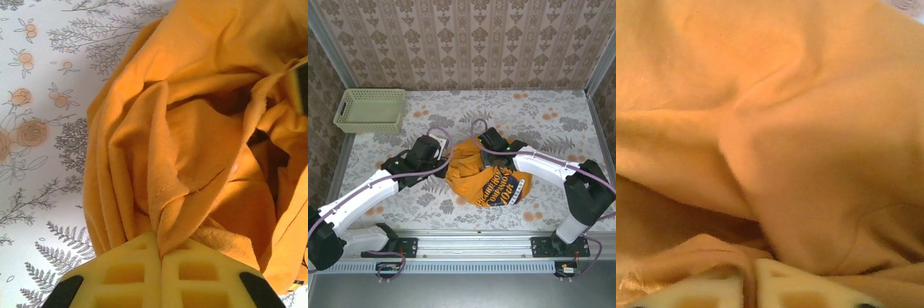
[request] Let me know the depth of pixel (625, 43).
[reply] 11.2 centimetres
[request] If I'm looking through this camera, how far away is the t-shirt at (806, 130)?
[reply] 11.9 centimetres
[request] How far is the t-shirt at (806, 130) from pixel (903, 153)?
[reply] 3.9 centimetres
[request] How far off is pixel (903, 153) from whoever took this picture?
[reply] 12.1 centimetres
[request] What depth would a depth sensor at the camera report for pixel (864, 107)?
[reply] 11.9 centimetres
